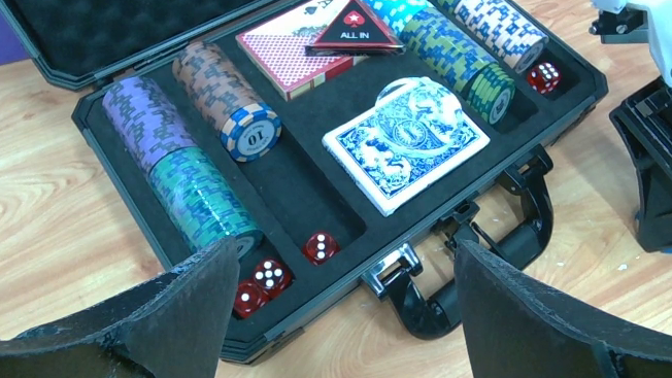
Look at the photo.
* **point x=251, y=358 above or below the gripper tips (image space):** below
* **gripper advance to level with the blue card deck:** 12.5 centimeters
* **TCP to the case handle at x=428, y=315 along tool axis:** 3.5 centimeters
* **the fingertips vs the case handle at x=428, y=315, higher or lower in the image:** higher
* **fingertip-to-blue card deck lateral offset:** right 3.7 centimeters
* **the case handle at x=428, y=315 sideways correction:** right 4.9 centimeters
